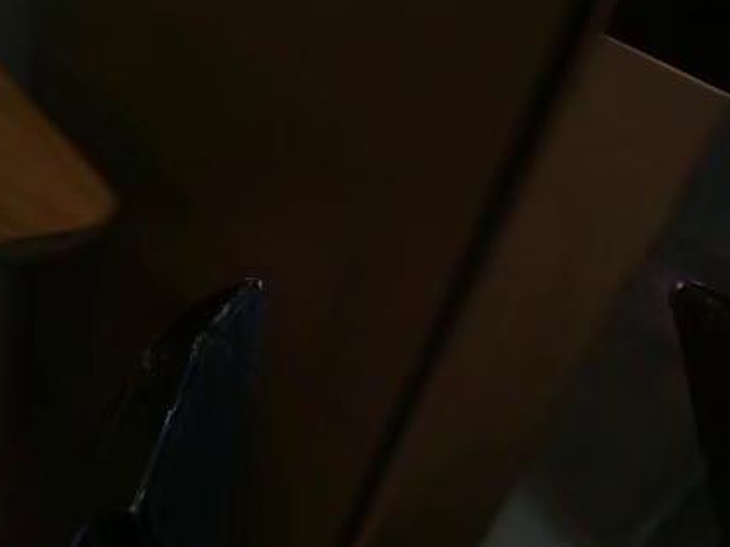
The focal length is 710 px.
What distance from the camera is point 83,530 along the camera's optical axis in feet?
0.223

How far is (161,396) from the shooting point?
80 millimetres

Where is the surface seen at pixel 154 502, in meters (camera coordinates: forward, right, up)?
(0.073, -0.021, -0.023)

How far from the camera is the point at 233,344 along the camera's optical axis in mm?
97

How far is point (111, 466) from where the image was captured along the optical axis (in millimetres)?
73

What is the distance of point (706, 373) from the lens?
9.3 cm

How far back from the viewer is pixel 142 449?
0.244ft

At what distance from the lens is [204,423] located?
0.085 m

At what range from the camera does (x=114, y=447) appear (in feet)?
0.244

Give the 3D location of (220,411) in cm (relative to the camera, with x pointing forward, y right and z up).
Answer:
(9.0, -1.8, -1.7)

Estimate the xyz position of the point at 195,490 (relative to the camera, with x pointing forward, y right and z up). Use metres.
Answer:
(0.081, -0.019, -0.024)

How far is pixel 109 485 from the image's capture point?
71mm
